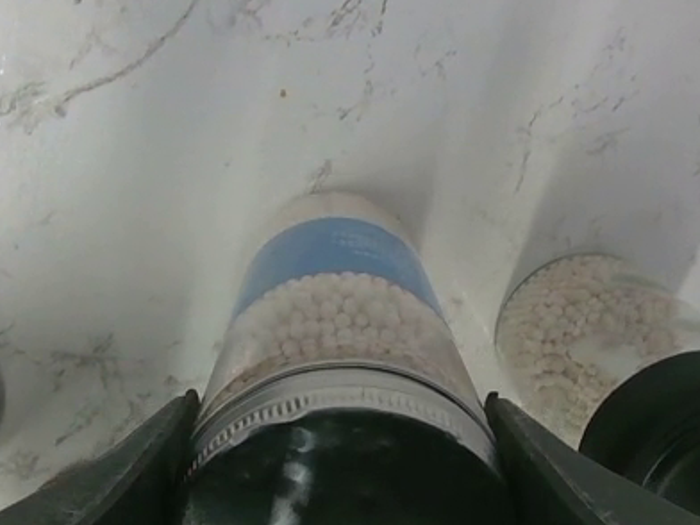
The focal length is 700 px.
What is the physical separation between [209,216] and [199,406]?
11.4 centimetres

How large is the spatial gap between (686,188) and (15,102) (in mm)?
234

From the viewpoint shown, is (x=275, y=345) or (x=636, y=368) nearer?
(x=275, y=345)

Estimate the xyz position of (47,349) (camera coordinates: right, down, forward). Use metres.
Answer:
(-0.113, 0.032, 0.258)

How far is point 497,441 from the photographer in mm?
131

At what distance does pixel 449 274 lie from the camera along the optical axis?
10.21 inches

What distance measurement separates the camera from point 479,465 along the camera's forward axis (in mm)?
106

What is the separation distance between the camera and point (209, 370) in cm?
26.5

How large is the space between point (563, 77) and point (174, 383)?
0.585 ft

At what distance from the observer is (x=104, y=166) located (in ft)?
0.785

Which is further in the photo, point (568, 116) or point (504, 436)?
point (568, 116)

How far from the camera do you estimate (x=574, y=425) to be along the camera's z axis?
192mm

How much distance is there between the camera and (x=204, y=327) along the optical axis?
25.9 cm

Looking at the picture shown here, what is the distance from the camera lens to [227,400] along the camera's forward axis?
0.118m

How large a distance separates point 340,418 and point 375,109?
155 millimetres

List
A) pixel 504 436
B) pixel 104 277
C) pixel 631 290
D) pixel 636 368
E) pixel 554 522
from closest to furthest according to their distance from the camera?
1. pixel 554 522
2. pixel 504 436
3. pixel 636 368
4. pixel 631 290
5. pixel 104 277

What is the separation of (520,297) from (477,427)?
0.482ft

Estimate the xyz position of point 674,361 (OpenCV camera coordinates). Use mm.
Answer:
(83, 25, 176)

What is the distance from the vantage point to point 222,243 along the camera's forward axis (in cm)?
25.0

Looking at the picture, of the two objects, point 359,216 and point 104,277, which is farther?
point 104,277

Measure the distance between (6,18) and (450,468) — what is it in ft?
0.660

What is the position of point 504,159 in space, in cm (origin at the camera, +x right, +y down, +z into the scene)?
(5.4, -3.6, 24.7)

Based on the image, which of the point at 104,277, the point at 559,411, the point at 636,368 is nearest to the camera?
the point at 636,368
